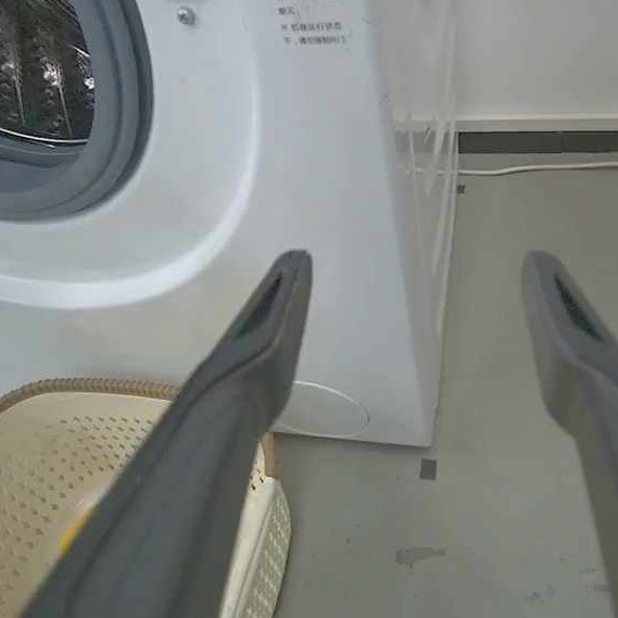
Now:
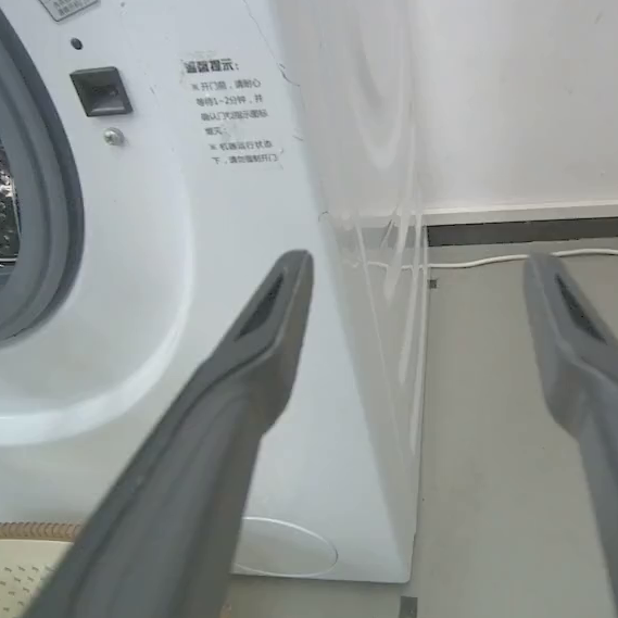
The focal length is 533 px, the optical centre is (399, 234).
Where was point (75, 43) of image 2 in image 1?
out of view
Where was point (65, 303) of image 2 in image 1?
[132, 180]
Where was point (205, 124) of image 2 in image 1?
[279, 4]
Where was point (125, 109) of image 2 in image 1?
out of view
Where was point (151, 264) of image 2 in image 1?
[215, 144]
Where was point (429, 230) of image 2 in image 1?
[461, 137]
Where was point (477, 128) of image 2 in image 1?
[516, 32]
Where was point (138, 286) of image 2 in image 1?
[201, 165]
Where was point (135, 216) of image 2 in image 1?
[201, 97]
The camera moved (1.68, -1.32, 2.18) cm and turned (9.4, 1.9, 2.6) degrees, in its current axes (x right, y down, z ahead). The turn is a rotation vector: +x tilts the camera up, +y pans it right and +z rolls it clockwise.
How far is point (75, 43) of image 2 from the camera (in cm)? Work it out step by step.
Match in image 1: out of view, so can't triangulate
Estimated depth ≈ 23.2 cm
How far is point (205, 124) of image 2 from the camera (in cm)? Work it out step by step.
Match in image 1: (279, 4)
Lens distortion: small
Corrected for the turn = (279, 4) rotated by (-9.4, -1.9, -2.6) degrees = (259, 106)
Shift in x = 259 − 205 = 54 px
Pixels from centre = 259 − 399 = -140 px
Depth = (focal length × move right − pixels from centre × move ahead) ÷ shift = (533 × 1.68 − (-140) × 2.18) ÷ 54 = (895.44 − (-305.2)) ÷ 54 = 1200.64 ÷ 54 = 22.2 cm
